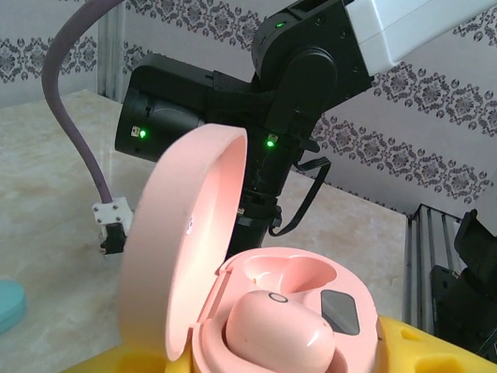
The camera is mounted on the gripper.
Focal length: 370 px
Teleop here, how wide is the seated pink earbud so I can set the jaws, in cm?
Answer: 1.3 centimetres wide.
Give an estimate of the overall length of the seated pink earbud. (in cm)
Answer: I'd put the seated pink earbud at 2.1 centimetres.
